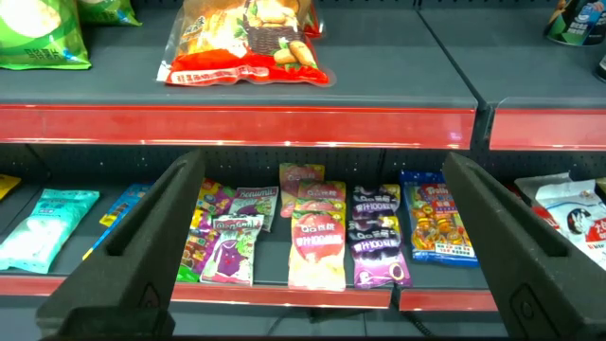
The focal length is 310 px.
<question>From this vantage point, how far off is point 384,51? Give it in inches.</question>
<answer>It's roughly 15.4 inches from the lens.</answer>
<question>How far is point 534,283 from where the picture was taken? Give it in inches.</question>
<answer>It's about 3.0 inches away.</answer>
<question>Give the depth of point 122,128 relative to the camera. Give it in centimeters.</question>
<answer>Around 31.6 centimeters.</answer>
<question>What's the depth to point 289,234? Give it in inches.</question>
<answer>26.4 inches from the camera.</answer>
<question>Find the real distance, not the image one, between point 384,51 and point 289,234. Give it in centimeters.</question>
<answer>approx 42.0 centimeters</answer>
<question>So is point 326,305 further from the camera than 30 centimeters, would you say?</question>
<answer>Yes</answer>
